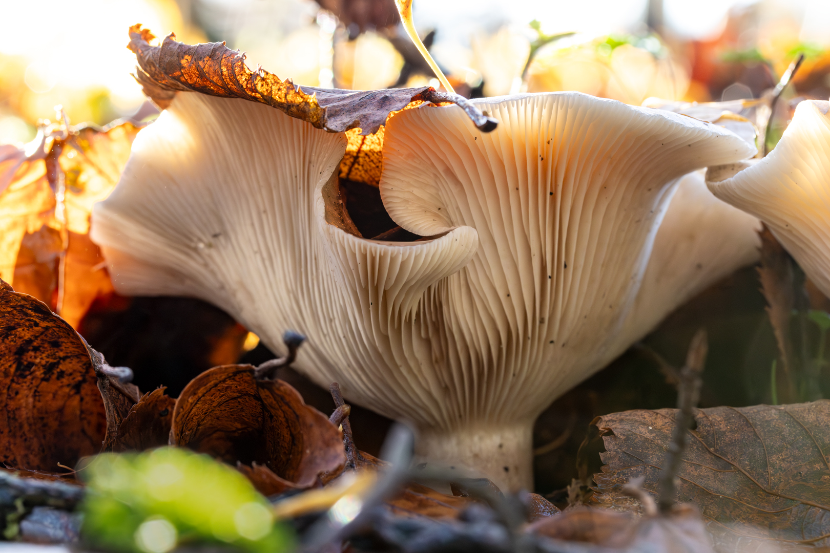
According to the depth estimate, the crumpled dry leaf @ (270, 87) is 9.2 cm from the camera.
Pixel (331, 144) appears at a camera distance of 10.1 cm.
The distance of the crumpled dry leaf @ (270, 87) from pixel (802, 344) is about 11.4 cm.
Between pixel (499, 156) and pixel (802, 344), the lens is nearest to pixel (499, 156).
